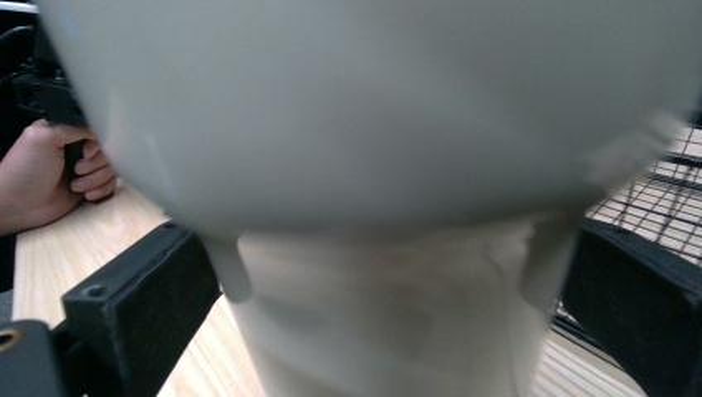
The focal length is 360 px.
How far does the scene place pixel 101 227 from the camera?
320 millimetres

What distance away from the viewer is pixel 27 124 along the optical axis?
30.1cm

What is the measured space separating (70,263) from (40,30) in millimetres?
192

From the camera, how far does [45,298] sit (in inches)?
9.62

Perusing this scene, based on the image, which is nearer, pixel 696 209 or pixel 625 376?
pixel 625 376

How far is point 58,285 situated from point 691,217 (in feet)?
1.500

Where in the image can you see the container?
[373, 149]

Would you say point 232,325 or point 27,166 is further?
point 27,166

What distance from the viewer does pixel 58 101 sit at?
11.18 inches

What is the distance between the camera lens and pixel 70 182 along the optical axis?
33.4 centimetres

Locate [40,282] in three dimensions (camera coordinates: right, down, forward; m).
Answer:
(-0.226, 0.061, 0.260)

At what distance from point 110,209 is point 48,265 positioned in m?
0.084

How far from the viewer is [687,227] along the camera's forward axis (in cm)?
24.8

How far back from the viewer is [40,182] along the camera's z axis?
12.08 inches

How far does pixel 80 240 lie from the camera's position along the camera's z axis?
0.304 metres

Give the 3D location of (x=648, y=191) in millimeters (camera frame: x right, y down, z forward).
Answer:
(244, -6, 292)

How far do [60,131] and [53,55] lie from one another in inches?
2.55
